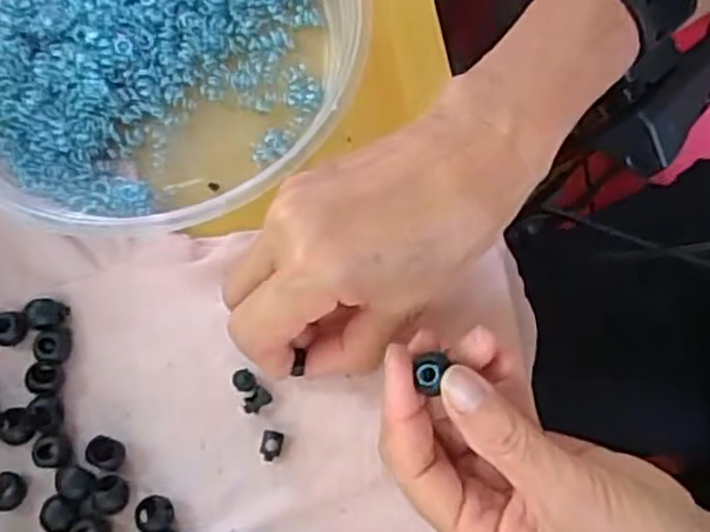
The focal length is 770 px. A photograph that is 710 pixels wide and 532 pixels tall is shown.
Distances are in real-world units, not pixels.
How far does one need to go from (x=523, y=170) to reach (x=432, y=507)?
0.417 feet

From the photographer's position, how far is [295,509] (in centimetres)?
31.5

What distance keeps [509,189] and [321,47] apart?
0.472 feet

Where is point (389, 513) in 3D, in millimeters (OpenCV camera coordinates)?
(14, 103, 317)

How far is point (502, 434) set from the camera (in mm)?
267

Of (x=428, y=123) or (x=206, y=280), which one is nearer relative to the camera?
(x=428, y=123)

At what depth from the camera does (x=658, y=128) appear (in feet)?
1.073

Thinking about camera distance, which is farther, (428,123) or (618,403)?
(618,403)

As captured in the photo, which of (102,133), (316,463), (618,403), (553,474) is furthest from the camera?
(618,403)

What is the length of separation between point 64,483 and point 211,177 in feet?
0.481

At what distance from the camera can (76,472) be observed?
317 mm

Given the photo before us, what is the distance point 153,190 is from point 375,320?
0.129 m

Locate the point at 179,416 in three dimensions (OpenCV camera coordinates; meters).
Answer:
(-0.076, 0.065, 0.333)

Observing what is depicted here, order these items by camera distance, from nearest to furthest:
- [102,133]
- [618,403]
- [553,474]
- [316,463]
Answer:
[553,474], [316,463], [102,133], [618,403]

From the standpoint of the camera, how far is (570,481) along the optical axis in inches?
10.48

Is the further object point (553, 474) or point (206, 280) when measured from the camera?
point (206, 280)

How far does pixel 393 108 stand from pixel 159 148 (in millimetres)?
187

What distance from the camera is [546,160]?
0.285 meters

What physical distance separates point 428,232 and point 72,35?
0.203m

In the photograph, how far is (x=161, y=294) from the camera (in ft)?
1.125

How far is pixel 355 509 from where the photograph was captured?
31.7cm

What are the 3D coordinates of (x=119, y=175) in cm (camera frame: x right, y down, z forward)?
(-10.8, -4.2, 35.4)

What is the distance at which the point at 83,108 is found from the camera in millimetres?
355
